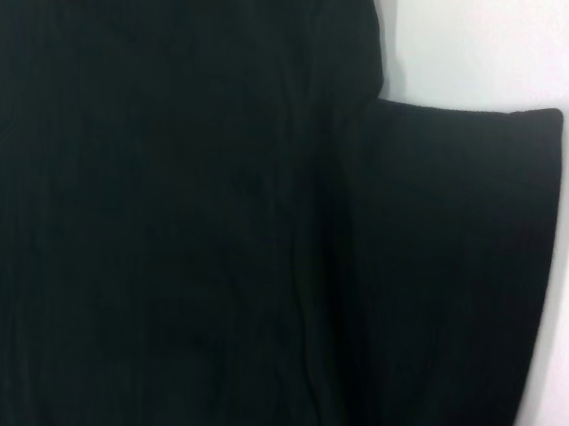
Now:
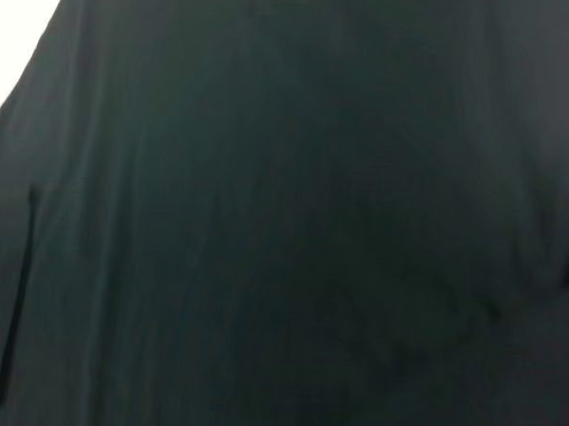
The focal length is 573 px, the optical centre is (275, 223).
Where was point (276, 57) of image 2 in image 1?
[78, 26]
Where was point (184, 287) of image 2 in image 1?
[38, 265]
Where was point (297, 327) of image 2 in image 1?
[137, 262]
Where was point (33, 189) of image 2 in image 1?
out of view
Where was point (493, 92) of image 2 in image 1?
out of view
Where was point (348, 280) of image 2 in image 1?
[170, 202]
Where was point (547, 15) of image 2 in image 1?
out of view
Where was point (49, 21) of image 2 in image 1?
out of view
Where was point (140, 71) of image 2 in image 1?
out of view
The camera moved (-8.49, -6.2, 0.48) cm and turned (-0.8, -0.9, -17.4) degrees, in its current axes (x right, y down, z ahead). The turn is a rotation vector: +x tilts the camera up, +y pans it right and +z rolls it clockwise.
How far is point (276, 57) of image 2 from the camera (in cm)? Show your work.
Match in image 1: (78, 26)
Lens distortion: small
Without the rotation = (78, 26) rotated by (0.8, 0.9, 17.4) degrees = (156, -31)
Parallax in x = 156 − 276 = -120 px
Pixels from centre = 156 − 275 = -119 px
Depth = (focal length × move right − pixels from centre × move ahead) / parallax = (573 × (-8.49) − (-119) × 0.48) / (-120) = (-4864.77 − (-57.12)) / (-120) = -4807.65 / (-120) = 40.1 cm
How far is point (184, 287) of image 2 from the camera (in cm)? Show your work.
Match in image 1: (38, 265)
Lens distortion: small
Without the rotation = (38, 265) rotated by (0.8, 0.9, 17.4) degrees = (48, 186)
Parallax in x = 48 − 184 = -136 px
Pixels from centre = 48 − 275 = -227 px
Depth = (focal length × move right − pixels from centre × move ahead) / parallax = (573 × (-8.49) − (-227) × 0.48) / (-136) = (-4864.77 − (-108.96)) / (-136) = -4755.81 / (-136) = 35.0 cm
